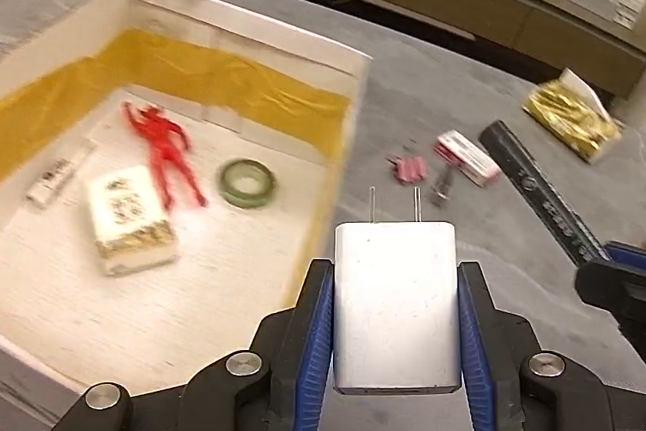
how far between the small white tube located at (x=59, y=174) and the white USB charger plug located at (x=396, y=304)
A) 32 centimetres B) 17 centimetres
A
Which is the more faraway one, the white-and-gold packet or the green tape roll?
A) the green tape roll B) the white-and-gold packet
A
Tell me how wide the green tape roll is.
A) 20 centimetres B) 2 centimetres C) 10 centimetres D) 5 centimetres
D
